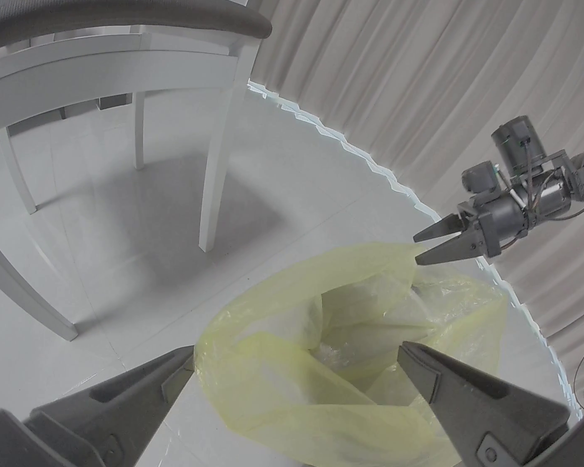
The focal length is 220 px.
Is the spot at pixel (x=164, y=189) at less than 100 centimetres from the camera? yes
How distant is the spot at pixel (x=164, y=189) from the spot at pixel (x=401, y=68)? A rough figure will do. about 137 centimetres
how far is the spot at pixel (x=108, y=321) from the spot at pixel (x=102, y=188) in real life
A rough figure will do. about 38 centimetres
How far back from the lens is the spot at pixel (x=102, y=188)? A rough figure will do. about 47 centimetres
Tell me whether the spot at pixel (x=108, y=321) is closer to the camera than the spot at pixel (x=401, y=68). yes
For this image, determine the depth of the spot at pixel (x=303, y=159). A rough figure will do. about 98 centimetres
